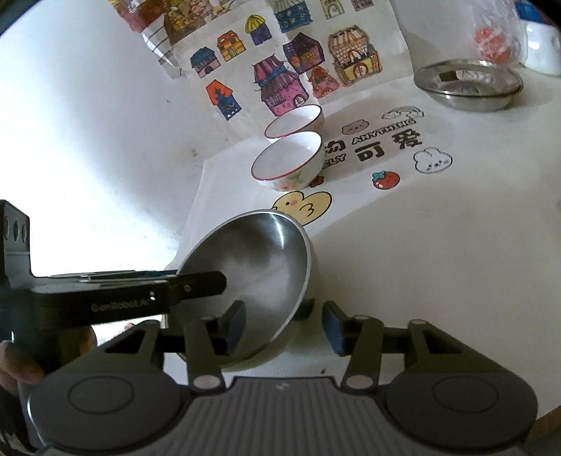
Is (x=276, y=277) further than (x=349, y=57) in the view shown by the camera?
No

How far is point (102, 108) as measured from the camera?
0.393 metres

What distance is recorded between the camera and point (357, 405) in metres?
0.047

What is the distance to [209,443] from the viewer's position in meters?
0.036

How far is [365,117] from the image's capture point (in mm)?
327

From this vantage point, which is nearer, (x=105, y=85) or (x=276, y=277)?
(x=276, y=277)

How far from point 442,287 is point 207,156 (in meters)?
0.491

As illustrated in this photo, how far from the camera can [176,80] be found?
0.376 metres

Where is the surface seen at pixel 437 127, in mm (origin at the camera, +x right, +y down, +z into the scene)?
(180, -135, 243)

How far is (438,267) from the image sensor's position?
160 mm

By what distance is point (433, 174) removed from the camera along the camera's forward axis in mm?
209

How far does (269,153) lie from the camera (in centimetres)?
31.1

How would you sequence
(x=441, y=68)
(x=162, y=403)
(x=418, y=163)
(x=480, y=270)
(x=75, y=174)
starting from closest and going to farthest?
1. (x=162, y=403)
2. (x=480, y=270)
3. (x=418, y=163)
4. (x=441, y=68)
5. (x=75, y=174)

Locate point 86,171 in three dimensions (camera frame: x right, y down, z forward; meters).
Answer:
(-0.507, -0.187, 0.508)

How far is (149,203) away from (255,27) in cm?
48.0

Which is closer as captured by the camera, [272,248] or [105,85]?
[272,248]

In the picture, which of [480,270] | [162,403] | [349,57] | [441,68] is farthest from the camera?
[349,57]

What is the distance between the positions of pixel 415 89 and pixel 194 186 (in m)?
0.491

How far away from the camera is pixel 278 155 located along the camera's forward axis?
310 mm

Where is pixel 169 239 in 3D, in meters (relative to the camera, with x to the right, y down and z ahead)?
(-0.324, -0.013, 0.696)

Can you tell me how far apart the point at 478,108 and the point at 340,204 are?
0.727 ft

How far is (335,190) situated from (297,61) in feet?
0.885

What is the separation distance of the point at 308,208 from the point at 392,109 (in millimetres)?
203
